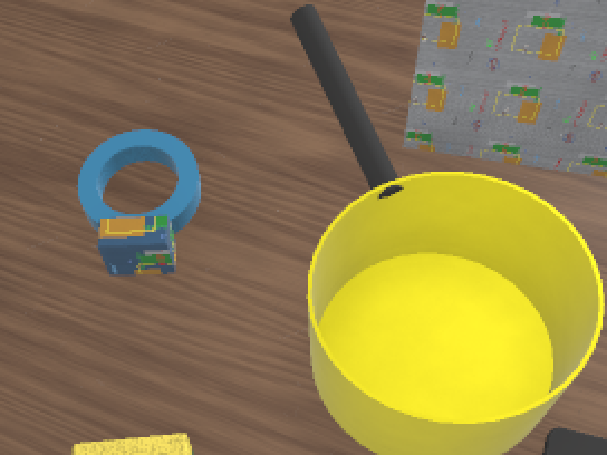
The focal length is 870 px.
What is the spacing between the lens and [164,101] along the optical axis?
0.883 meters

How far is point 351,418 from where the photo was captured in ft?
2.172

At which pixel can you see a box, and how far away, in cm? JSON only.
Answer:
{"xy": [137, 246], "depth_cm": 73.6}

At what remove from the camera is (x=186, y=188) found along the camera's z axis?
798 millimetres

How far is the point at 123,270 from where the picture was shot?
77.1 cm

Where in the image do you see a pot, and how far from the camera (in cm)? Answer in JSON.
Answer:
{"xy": [440, 299], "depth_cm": 75.9}

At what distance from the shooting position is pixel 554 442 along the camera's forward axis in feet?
2.260

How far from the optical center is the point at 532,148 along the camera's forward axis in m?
0.812

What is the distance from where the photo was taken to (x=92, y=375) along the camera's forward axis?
727 mm

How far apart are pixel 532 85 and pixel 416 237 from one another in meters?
0.146

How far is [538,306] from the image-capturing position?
748mm

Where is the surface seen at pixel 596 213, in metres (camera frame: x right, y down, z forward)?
(0.247, -0.009, 0.807)

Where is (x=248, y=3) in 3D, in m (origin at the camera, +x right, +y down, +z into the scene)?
(-0.060, -0.229, 0.947)
